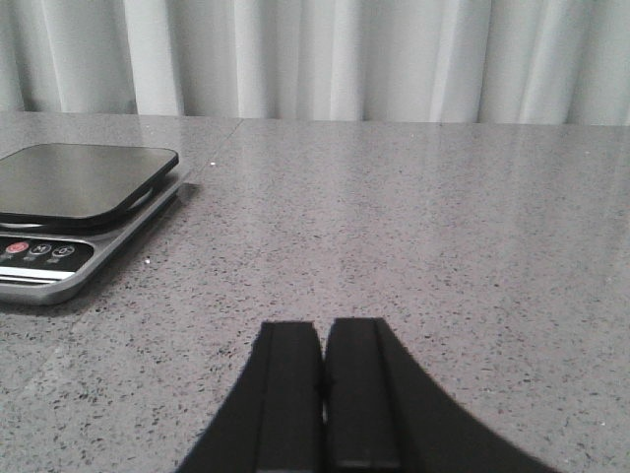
(1) What's the distance to pixel (345, 66) from the camera position? Tell me briefly.
Solution: 65.8 cm, roughly.
(2) How far away from the viewer does pixel (152, 33) sit? Tell me briefly.
Solution: Estimated at 65.6 cm.
(3) how far away is pixel (251, 108) from the camera in this shot
Answer in a sentence.
Solution: It's about 69.2 cm away.
(4) Hey, which is nearer the camera, pixel (84, 256) or pixel (609, 415)? Answer in a sentence.
Solution: It looks like pixel (609, 415) is nearer.
(5) Can you tell how far pixel (236, 314) is from the camera? Answer in a sentence.
Solution: Its depth is about 27.1 cm.
(6) Pixel (135, 233) — depth? Answer in a sentence.
Solution: I'd say 32.7 cm.
(7) Distance, pixel (236, 314) to pixel (135, 233)? Tell me briefly.
Solution: Around 10.5 cm.
(8) Roughly how far is pixel (152, 33) from pixel (84, 256) in the actual scene? Answer in a sentence.
Solution: That's roughly 46.8 cm.
